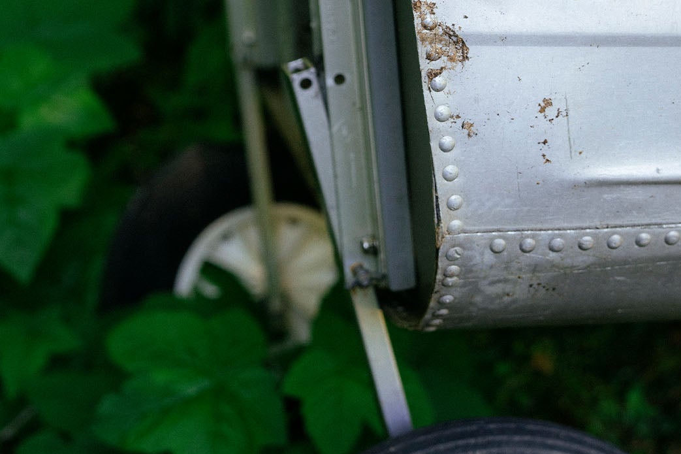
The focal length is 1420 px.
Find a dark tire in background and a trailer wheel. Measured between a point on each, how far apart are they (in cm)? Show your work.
Dark tire in background: pixel (182, 218), depth ≈ 169.7 cm
Trailer wheel: pixel (216, 235), depth ≈ 171.2 cm
Offset across the image ≈ 4.4 cm
Depth offset = 171.2 − 169.7 = 1.5 cm
Total distance = √(offset across the image² + depth offset²) = √(4.4² + 1.5²) = 4.6 cm
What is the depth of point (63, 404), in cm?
144.8
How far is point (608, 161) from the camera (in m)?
0.998
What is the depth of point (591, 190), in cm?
100.0
